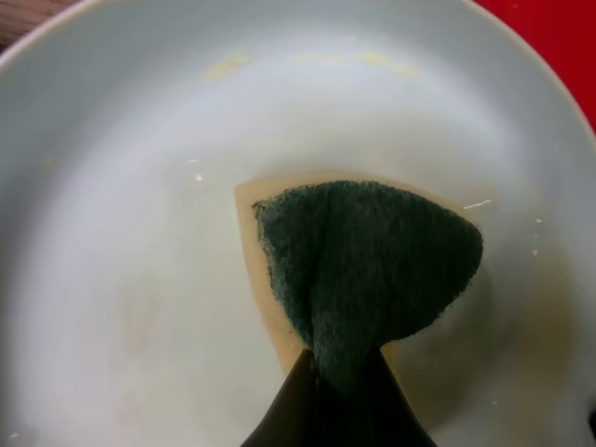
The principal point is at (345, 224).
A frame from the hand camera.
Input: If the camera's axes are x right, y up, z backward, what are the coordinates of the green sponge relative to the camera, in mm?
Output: (8, -7, -103)
